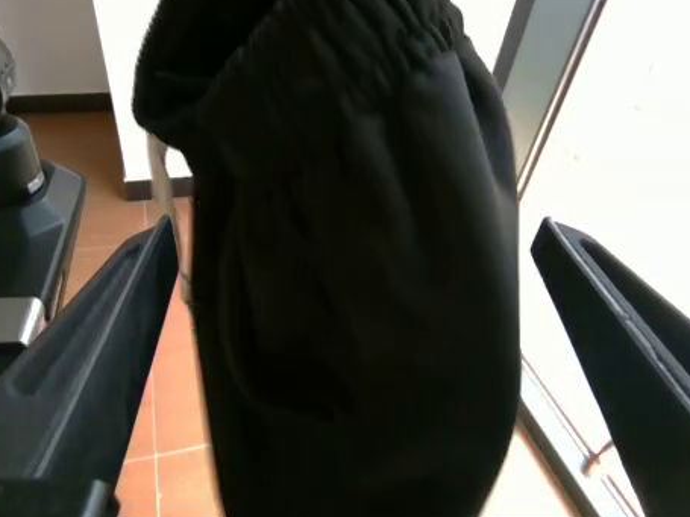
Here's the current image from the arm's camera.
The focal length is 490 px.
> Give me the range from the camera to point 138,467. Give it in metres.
approximately 1.107 m
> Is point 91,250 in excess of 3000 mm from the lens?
no
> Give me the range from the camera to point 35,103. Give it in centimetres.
approximately 218.5 cm
